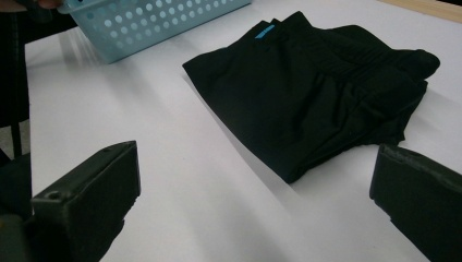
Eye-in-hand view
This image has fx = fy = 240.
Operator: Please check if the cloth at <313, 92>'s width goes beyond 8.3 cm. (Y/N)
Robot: Y
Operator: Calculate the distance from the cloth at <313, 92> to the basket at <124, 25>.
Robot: Approximately 27.0 cm.
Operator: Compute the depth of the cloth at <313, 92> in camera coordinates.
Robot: Depth: 22.4 cm.
